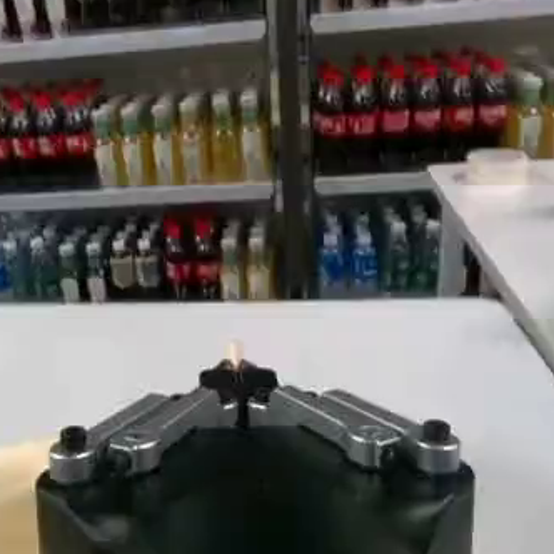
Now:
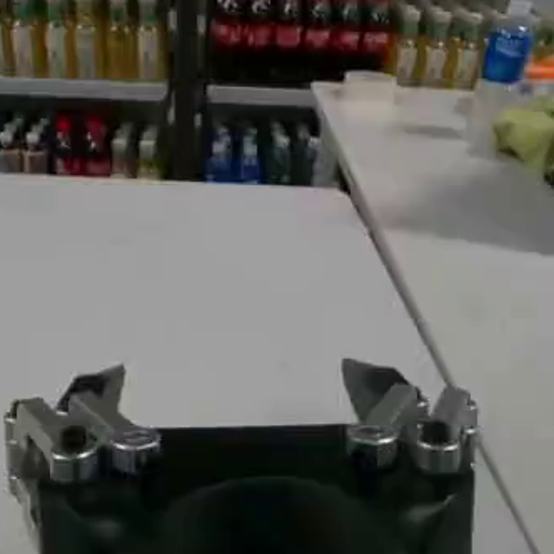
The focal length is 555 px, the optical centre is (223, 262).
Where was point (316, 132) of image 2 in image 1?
[435, 215]
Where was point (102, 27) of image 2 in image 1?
[206, 134]
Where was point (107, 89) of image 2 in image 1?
[214, 192]
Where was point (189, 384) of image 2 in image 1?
out of view
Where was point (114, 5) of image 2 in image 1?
[216, 112]
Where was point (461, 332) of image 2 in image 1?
out of view
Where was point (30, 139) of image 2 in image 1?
[142, 245]
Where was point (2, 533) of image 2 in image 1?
out of view
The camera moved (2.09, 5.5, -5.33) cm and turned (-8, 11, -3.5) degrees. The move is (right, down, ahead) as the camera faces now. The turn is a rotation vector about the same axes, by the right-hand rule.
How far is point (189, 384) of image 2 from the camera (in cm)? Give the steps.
Match in image 1: out of view, so can't triangulate
Depth by eye: about 36.7 cm
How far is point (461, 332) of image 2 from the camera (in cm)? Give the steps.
Match in image 1: out of view, so can't triangulate
Depth by eye: about 43.4 cm
